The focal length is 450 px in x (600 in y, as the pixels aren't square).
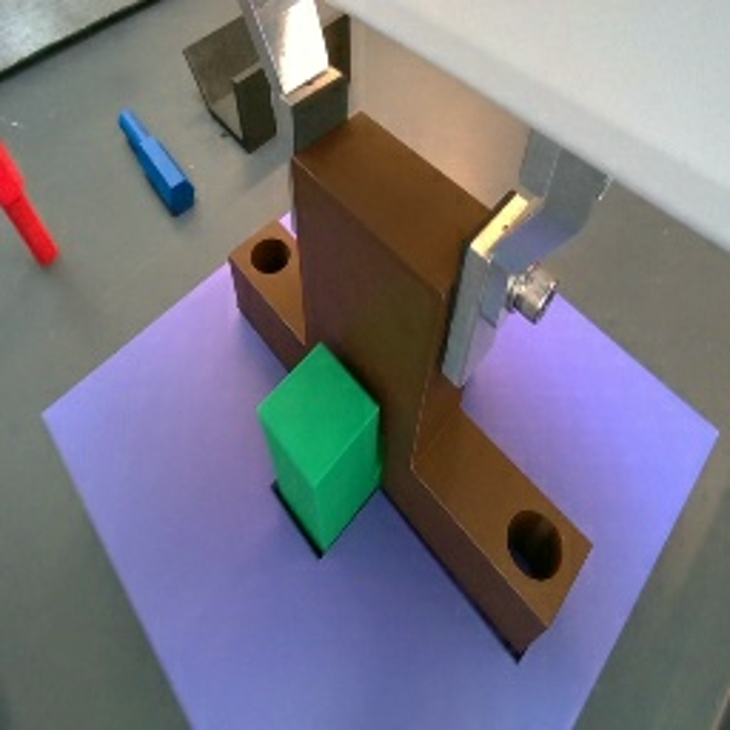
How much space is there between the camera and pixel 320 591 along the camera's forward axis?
18.0cm

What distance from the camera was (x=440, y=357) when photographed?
0.141m

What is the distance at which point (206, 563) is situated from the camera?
18.4 centimetres

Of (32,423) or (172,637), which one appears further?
(32,423)

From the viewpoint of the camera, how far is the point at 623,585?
18.0 cm

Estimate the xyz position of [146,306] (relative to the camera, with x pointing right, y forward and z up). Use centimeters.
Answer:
(-14.6, 30.9, 3.2)

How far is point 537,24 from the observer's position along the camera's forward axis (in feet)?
0.205

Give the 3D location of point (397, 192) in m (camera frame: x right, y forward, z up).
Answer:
(0.013, 0.138, 0.041)

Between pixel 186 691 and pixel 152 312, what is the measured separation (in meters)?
0.202

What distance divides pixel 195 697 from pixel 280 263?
6.20 inches

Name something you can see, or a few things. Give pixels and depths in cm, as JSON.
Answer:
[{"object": "green block", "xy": [320, 434], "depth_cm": 14.7}, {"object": "board", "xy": [172, 486], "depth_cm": 19.8}]

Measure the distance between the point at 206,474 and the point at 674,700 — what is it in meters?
0.233

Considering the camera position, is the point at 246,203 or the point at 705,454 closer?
the point at 705,454

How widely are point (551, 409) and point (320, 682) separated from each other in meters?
0.139

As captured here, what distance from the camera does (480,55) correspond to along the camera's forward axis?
0.070 meters

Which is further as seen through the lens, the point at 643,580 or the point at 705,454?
the point at 705,454

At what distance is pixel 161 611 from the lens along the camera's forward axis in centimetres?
17.6

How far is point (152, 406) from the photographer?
0.703 feet
